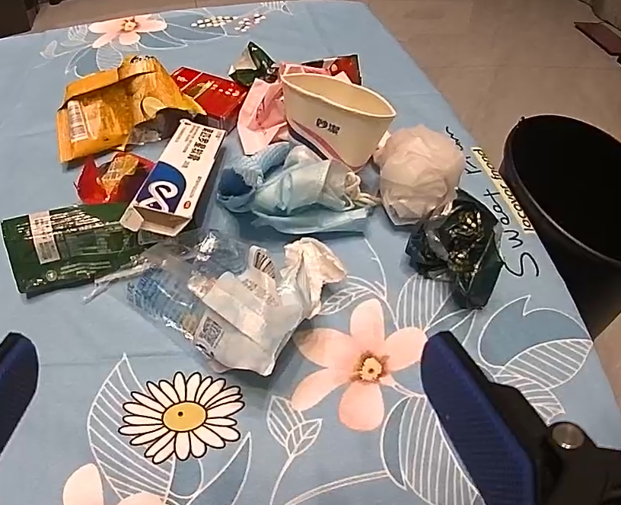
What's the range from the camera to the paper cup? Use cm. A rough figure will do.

33 centimetres.

